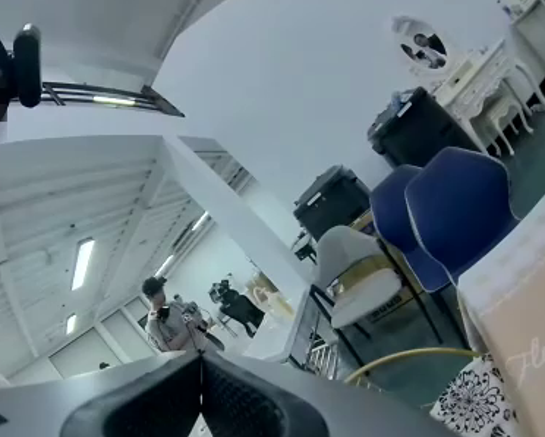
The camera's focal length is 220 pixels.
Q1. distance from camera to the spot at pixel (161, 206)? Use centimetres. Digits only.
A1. 284.3

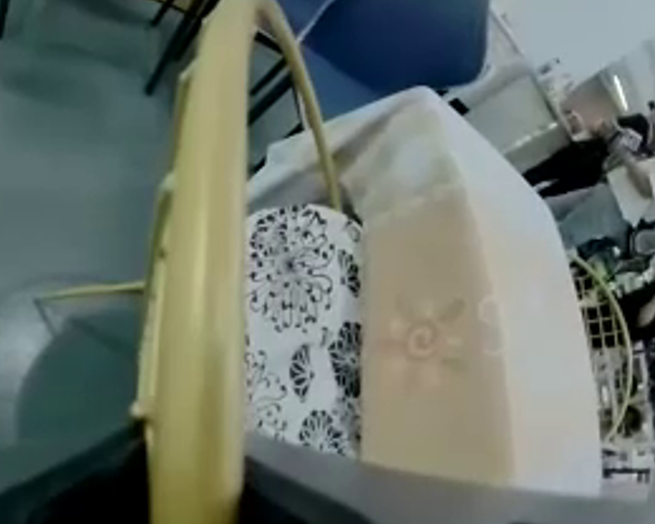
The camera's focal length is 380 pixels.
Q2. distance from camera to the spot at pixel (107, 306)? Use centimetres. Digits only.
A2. 68.5

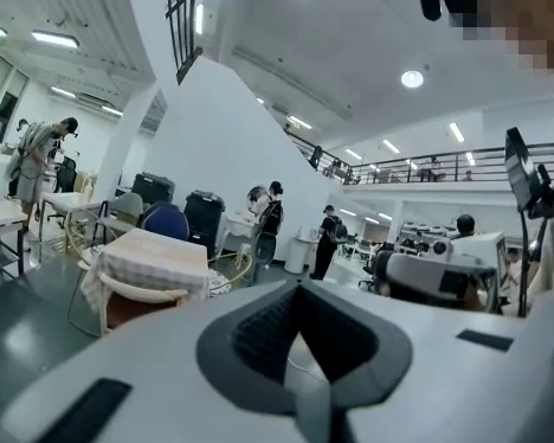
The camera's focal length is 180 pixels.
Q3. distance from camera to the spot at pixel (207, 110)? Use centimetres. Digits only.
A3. 285.1

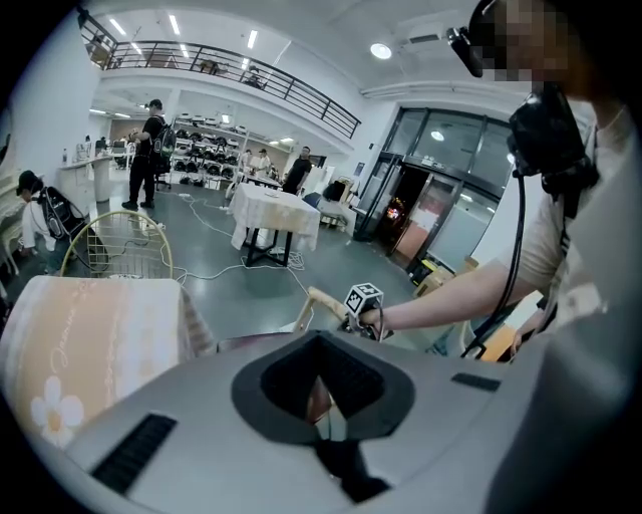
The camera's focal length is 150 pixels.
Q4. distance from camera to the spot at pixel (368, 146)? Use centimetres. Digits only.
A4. 386.6

